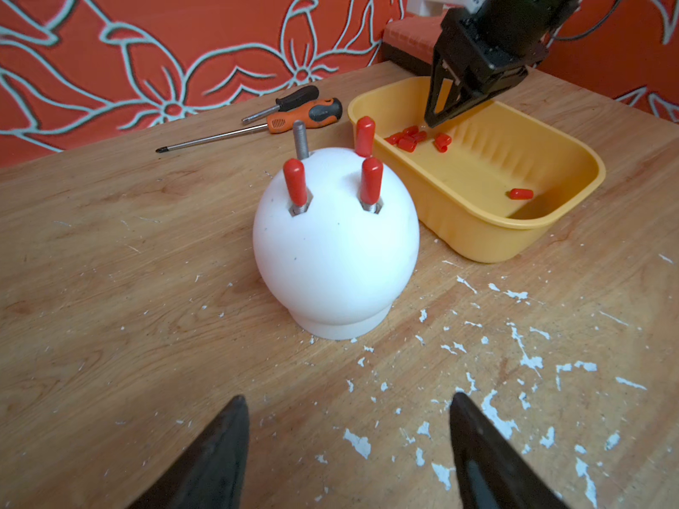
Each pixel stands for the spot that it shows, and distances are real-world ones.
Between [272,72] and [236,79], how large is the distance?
0.066 m

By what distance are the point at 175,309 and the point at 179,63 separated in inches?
14.76

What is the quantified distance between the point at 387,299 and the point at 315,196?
0.247ft

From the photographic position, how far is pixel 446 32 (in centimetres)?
27.0

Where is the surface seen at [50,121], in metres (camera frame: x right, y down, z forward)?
(-0.390, -0.169, 0.391)

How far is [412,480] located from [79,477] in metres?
0.203

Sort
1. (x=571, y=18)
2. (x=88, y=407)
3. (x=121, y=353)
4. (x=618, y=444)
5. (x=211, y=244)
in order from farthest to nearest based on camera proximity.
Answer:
(x=571, y=18) > (x=211, y=244) > (x=121, y=353) > (x=88, y=407) > (x=618, y=444)

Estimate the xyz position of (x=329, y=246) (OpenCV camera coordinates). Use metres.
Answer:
(-0.005, -0.004, 0.158)

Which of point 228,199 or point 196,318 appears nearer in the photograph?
point 196,318

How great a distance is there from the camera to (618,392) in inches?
7.96

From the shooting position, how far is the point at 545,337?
0.227 m

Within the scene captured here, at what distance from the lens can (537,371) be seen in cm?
21.2

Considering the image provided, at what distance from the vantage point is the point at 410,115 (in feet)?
1.284

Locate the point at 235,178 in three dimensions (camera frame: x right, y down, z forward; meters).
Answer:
(-0.128, -0.089, 0.354)

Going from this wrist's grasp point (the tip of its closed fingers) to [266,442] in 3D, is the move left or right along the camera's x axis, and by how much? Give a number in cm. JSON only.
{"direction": "left", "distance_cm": 5.0}

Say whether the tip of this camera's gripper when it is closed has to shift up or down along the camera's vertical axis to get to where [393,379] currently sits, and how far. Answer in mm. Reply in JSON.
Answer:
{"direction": "down", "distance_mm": 38}

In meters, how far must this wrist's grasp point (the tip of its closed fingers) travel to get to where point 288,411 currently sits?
0.122

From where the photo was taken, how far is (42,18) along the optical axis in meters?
0.333

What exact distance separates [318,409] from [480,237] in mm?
178

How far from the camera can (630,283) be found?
0.836 ft

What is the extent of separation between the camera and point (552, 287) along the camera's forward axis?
25.4 centimetres

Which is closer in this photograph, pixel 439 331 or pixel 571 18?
pixel 439 331

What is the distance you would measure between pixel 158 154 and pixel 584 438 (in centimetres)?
51.0

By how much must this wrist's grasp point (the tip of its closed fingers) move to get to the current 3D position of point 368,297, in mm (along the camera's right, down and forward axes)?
(15, -24, 75)

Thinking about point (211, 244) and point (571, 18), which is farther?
point (571, 18)

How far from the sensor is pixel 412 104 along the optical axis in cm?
38.2

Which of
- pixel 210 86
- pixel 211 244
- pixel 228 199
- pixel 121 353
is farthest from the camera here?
pixel 210 86
